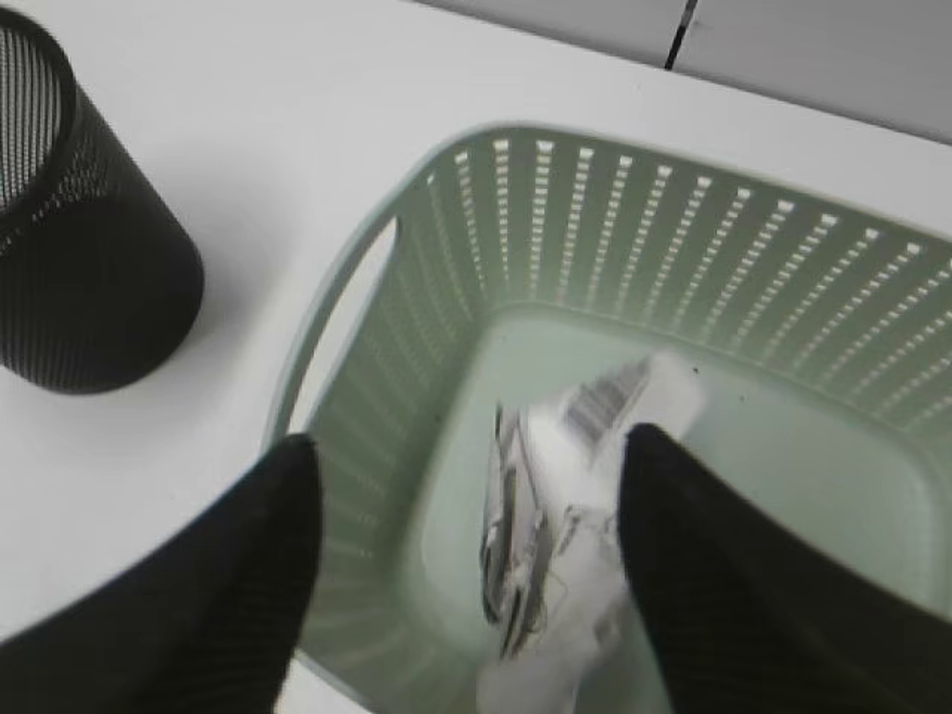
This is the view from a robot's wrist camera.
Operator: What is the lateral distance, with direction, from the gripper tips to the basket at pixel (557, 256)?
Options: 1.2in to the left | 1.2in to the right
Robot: 1.2in to the right
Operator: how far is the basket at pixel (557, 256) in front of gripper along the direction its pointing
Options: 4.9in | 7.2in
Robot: 4.9in
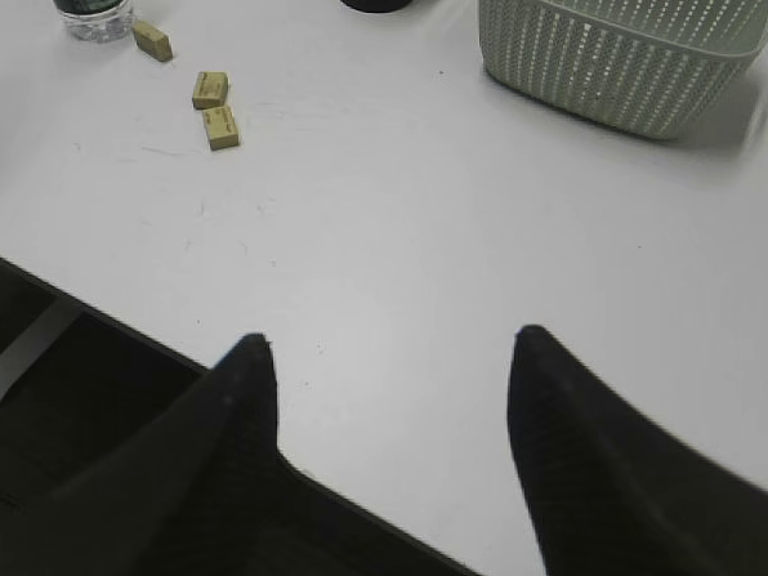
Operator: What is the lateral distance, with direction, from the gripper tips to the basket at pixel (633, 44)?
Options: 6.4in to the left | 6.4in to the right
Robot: 6.4in to the right
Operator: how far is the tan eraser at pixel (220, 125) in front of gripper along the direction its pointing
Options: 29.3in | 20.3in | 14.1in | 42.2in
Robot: 14.1in
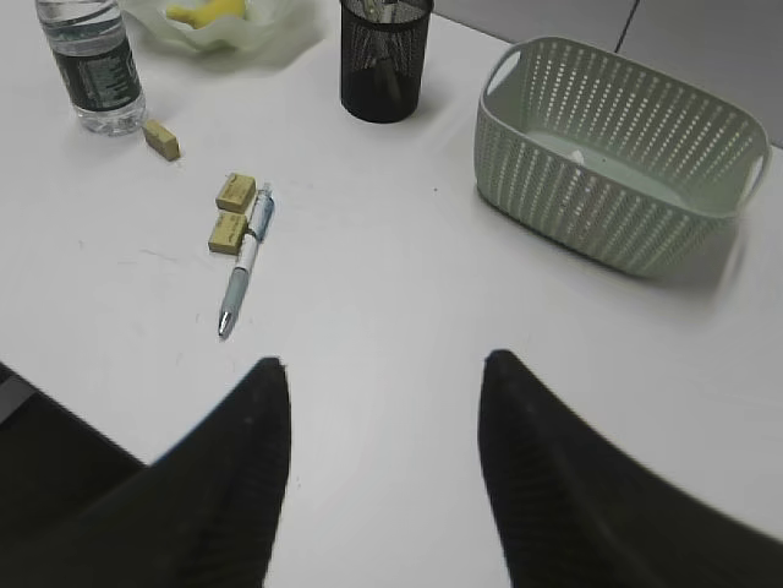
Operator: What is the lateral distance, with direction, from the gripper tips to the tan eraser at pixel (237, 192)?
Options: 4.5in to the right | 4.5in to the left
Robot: 4.5in to the left
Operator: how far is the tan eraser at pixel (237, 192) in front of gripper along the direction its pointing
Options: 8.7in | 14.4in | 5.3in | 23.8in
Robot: 14.4in
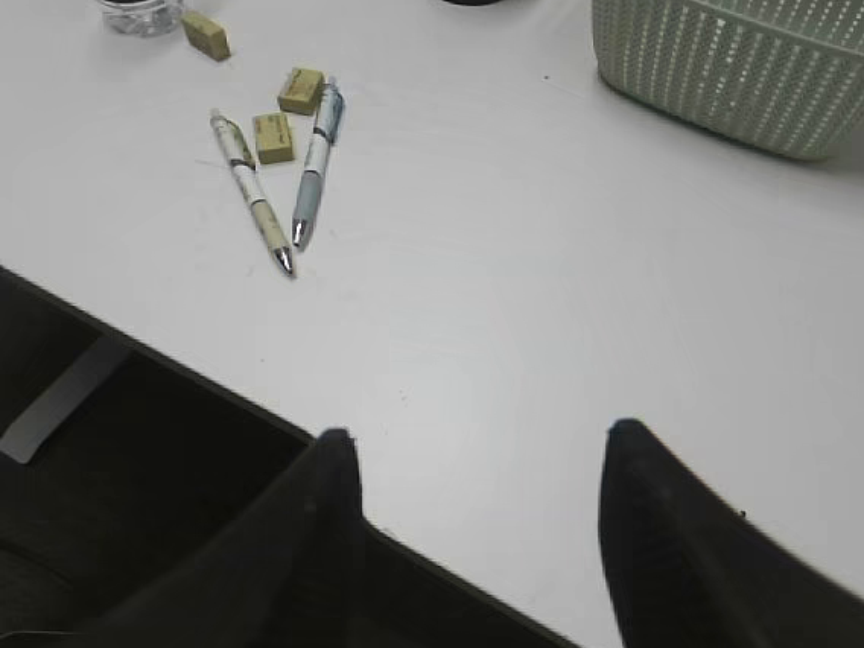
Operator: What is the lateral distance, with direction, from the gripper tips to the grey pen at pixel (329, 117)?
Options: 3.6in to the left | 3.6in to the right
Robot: 3.6in to the left
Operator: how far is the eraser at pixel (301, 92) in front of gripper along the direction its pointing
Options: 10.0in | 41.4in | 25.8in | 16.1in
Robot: 16.1in
